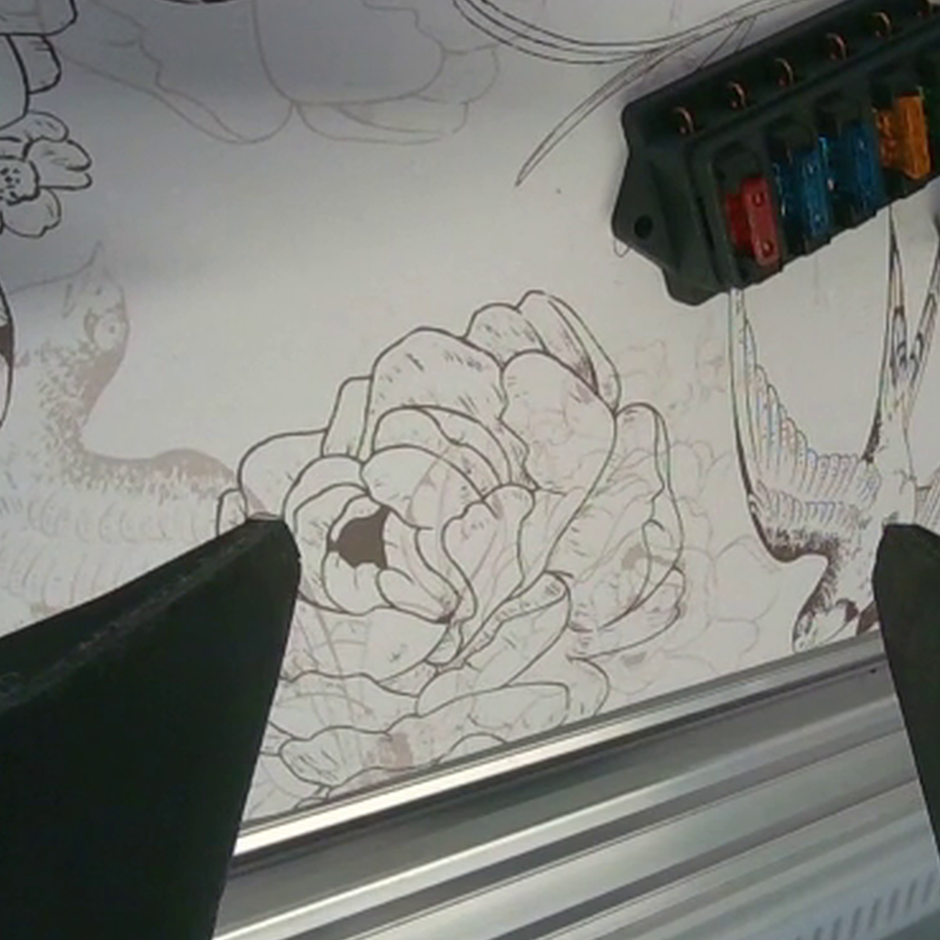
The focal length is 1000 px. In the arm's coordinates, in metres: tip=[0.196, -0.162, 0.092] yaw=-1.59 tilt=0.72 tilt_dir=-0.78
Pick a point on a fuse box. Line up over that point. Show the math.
Fuse box: pixel (808, 166)
Going straight down, the gripper lands at: (357, 376)
Offset right in the image ≈ 0.094 m
Offset up in the image ≈ 0.043 m
Image right, in the arm's axes = (cos(yaw), sin(yaw)) = (cos(-1.59), sin(-1.59)) = (-0.019, -1.000)
Image up, in the arm's axes = (-sin(yaw), cos(yaw)) = (1.000, -0.019)
Move = offset right × image right + offset up × image up = 0.094 × (-0.019, -1.000) + 0.043 × (1.000, -0.019) = (0.041, -0.095) m
Target = tip + move = (0.196, -0.162) + (0.041, -0.095) = (0.237, -0.257) m
Length of the move = √(0.041² + (-0.095)²) = 0.103 m
Lined up before the move (within 0.02 m)? 0.103 ≥ 0.02, so no
